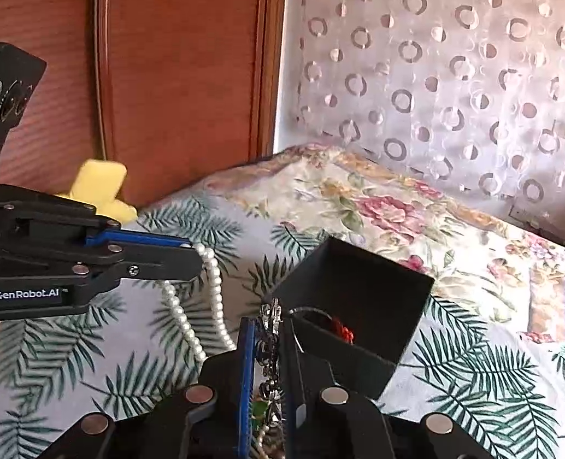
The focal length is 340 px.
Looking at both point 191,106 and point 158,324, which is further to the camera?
point 191,106

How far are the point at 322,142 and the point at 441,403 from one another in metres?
2.20

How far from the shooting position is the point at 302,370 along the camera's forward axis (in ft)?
0.29

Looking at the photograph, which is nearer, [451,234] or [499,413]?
[499,413]

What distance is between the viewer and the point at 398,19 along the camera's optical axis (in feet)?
5.42

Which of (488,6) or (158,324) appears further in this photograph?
(488,6)

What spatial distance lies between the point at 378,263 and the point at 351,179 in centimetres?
104.8

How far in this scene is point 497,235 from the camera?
1101 millimetres

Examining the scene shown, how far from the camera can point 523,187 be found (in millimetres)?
1629

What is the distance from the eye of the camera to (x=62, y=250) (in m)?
0.12

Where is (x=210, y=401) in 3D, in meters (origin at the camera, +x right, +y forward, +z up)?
(-0.017, 0.072, -0.041)

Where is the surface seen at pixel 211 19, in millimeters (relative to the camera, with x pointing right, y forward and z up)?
(-235, 979, 728)

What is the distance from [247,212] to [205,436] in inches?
17.80

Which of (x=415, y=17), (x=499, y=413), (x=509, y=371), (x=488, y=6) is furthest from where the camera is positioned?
(x=415, y=17)

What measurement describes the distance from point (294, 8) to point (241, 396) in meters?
2.45

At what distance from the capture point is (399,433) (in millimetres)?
67

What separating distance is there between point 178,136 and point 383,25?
1486 mm

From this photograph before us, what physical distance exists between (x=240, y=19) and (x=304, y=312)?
1171mm

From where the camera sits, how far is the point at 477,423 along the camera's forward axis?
0.23 meters

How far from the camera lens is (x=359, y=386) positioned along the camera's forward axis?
0.840 feet

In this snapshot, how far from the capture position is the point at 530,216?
164.9 cm

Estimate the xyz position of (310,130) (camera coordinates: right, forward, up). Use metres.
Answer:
(0.199, 2.323, 0.701)

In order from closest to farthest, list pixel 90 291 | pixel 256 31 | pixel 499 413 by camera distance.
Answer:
pixel 90 291 → pixel 499 413 → pixel 256 31
